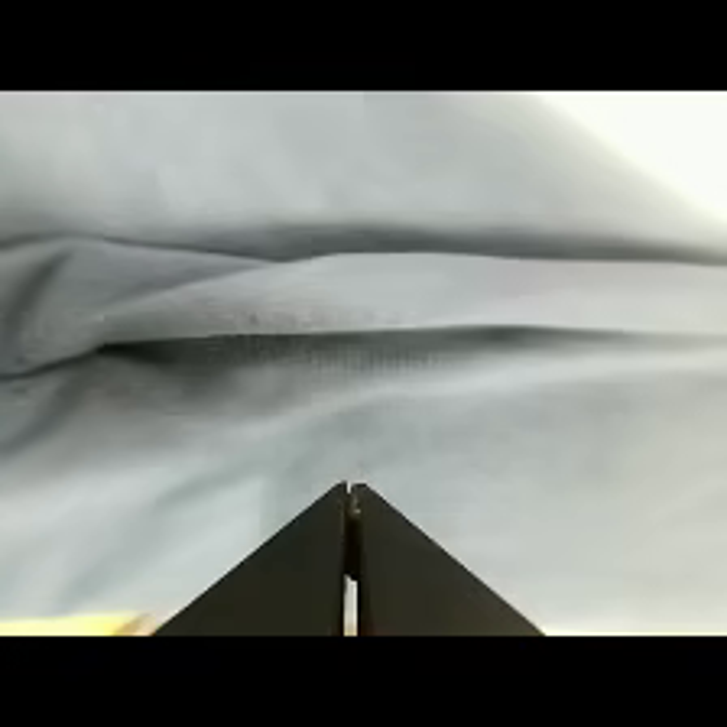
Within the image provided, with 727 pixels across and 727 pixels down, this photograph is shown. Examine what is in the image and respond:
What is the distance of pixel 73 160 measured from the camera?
23.4 cm

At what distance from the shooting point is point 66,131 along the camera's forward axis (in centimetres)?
23.0

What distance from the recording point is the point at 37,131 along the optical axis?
0.739ft
